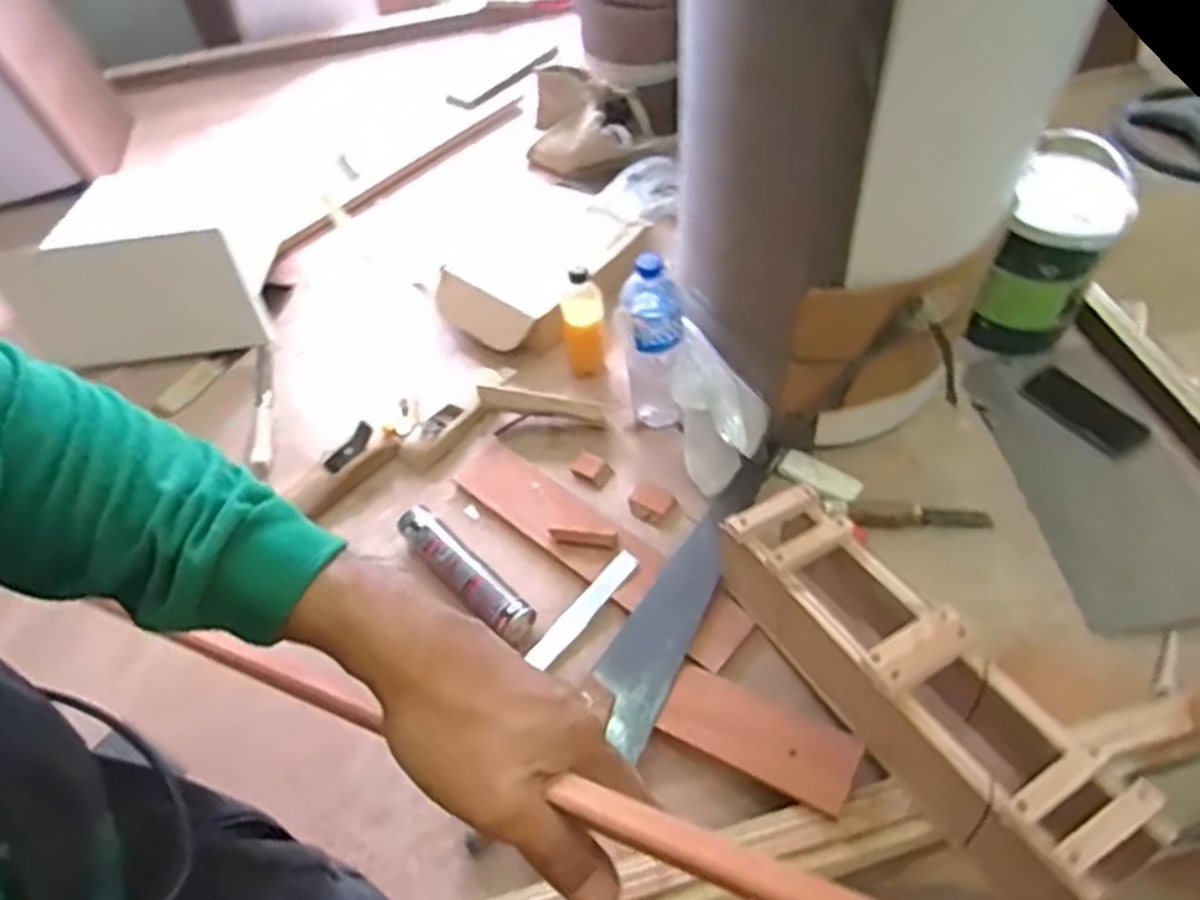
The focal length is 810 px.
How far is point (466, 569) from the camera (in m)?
0.958
